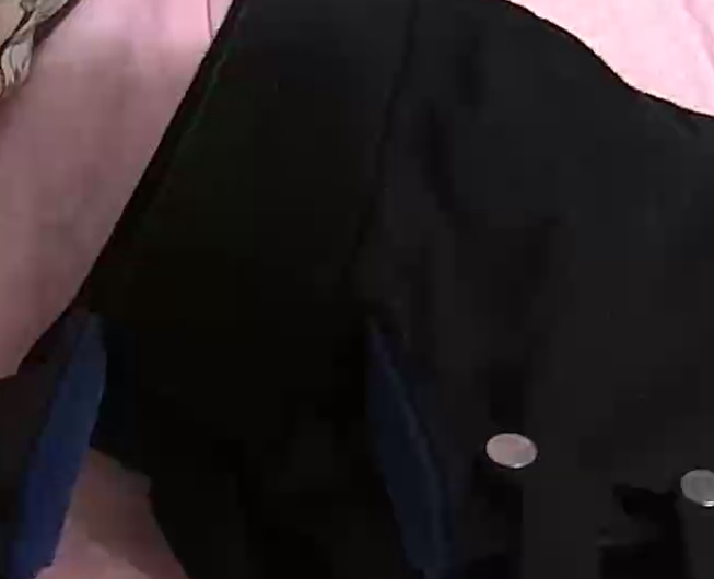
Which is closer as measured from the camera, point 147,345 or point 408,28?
point 147,345

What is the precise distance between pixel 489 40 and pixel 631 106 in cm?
5.4

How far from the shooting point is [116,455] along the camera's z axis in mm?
126

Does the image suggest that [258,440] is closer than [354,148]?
Yes

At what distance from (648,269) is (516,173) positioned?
5.1cm

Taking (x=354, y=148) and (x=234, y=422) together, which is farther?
(x=354, y=148)

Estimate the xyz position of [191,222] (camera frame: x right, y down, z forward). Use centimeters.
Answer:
(-3.4, -1.4, 13.5)

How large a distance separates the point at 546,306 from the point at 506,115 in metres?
0.051

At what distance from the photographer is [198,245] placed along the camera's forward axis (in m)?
0.134

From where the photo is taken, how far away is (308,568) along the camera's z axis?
0.129 m

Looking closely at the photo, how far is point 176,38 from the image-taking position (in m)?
0.162

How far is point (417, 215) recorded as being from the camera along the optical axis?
0.156m

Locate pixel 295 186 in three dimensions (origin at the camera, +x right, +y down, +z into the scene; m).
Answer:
(-0.013, -0.022, 0.144)

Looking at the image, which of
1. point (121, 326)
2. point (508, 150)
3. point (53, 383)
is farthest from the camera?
point (508, 150)

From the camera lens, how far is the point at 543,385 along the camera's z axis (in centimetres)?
16.3

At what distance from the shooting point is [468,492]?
0.261 feet

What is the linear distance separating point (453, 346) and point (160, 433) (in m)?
0.068

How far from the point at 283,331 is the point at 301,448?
2.4 centimetres

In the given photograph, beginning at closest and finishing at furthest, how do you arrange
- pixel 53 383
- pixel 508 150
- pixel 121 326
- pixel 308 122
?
pixel 53 383 → pixel 121 326 → pixel 308 122 → pixel 508 150

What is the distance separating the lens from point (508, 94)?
0.567ft

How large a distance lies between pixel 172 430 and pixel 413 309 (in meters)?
0.058

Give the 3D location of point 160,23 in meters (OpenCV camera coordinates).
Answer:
(-0.051, -0.069, 0.161)

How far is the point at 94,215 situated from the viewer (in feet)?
0.473
